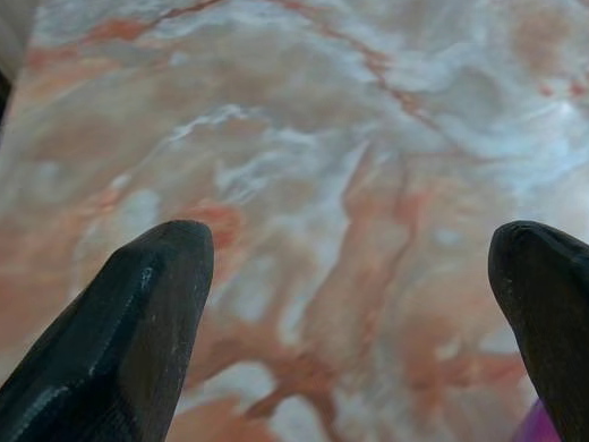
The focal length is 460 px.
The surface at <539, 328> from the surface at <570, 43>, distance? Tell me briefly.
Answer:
Straight line: 357 millimeters.
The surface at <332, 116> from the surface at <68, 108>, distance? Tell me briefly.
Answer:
Straight line: 217 millimeters.
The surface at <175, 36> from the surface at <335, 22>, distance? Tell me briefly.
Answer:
Straight line: 148 millimeters.
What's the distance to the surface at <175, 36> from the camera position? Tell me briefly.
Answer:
The depth is 420 millimeters.
